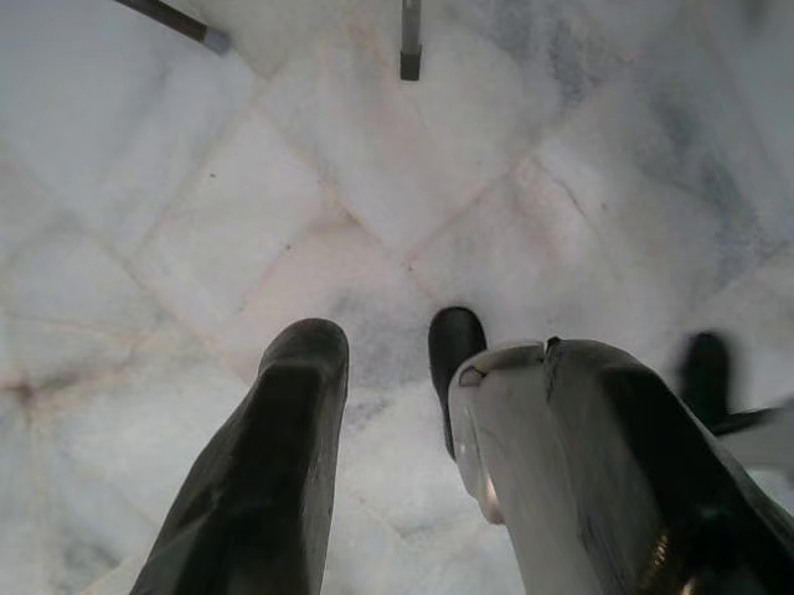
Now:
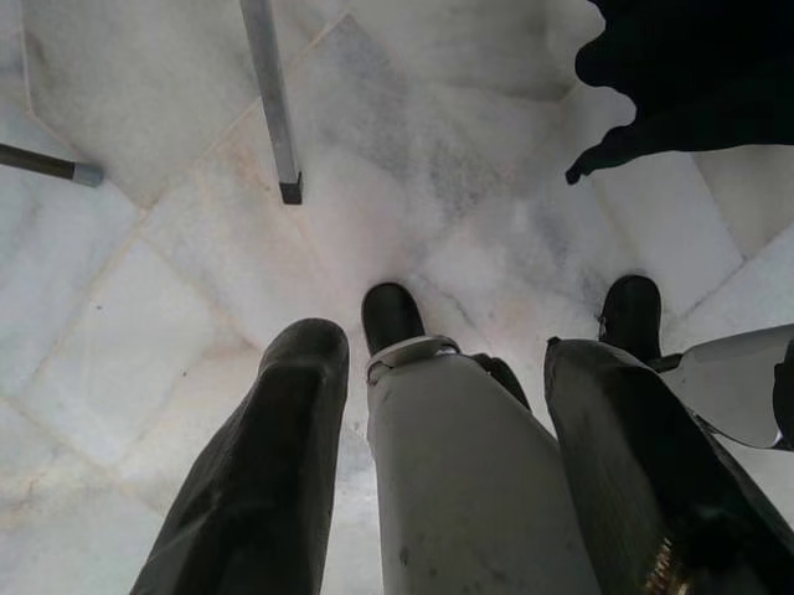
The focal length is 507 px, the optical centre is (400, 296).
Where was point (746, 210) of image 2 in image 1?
out of view
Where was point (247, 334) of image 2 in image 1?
[353, 209]
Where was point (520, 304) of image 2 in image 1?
[635, 196]
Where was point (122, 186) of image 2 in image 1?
[245, 56]
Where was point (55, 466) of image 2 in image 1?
[157, 332]
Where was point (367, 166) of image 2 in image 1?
[486, 45]
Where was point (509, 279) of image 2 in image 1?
[625, 169]
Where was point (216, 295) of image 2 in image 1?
[326, 168]
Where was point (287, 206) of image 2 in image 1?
[403, 82]
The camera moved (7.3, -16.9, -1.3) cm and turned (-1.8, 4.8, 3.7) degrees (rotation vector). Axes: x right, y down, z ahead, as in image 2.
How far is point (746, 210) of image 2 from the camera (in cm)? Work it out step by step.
In image 1: out of view, so can't triangulate
Depth ~ 64.1 cm
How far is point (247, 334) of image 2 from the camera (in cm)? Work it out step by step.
In image 1: (353, 209)
Lens distortion: small
Without the rotation = (353, 209) rotated by (1.8, -4.8, -3.7) degrees = (303, 196)
Shift in y = 196 - 334 = -138 px
Pixels from centre = 196 - 296 = -100 px
Depth = (focal length * move down - pixels from centre * move ahead) / shift = (507 * (-16.9) - (-100) * (-1.3)) / (-138) = (-8568.3 - 130) / (-138) = -8698.3 / (-138) = 63.0 cm
